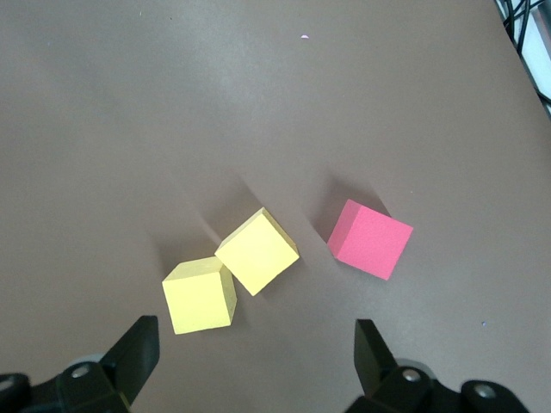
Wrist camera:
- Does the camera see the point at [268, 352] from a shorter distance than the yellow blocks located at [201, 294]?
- No
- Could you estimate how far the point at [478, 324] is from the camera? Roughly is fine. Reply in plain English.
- Looking through the camera, the point at [478, 324] is about 416 millimetres away.
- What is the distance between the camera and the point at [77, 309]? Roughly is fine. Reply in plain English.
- The point at [77, 309] sits 406 millimetres from the camera.
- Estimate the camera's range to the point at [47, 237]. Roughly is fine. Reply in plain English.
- Looking through the camera, the point at [47, 237] is about 394 millimetres away.
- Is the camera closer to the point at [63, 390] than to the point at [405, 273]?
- Yes
